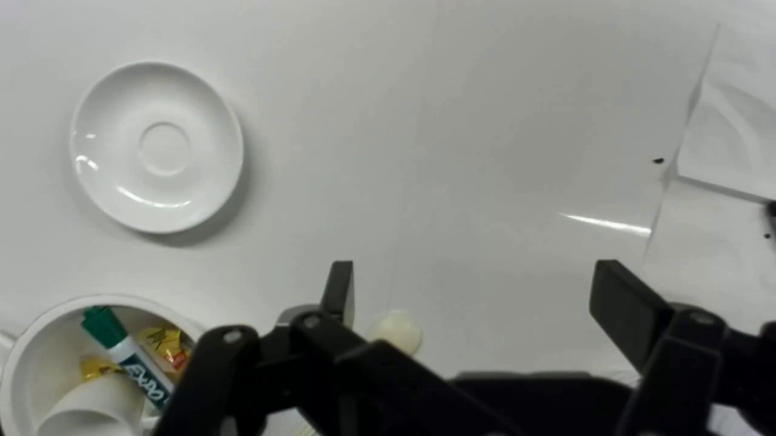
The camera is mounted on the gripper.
Would the flatter white saucer seen at (161, 149) make it through a 250 mm-wide passage? Reply YES or NO.
=> YES
Guess how far the green marker seen at (134, 360) is from the lens. Measure in mm. Just the number.
=> 315
